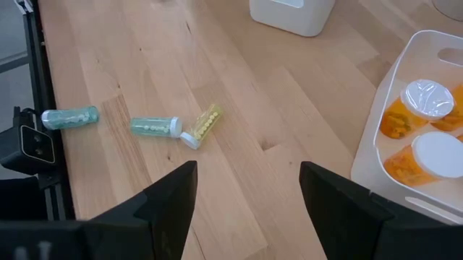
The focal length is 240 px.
<question>Right or left: which way to slide the gripper toward the pale teal bottle seen at column 58, row 119?
Options: right | left</question>
<answer>left</answer>
<question>what's the forward distance to the pale teal bottle seen at column 58, row 119 from the fingertips along the gripper's axis
Options: 19.9cm | 10.6cm</question>
<answer>19.9cm</answer>
<question>how far is the hand from the white cap seen at column 436, row 147 at the finger tips
Options: 34.9cm | 21.3cm</question>
<answer>21.3cm</answer>
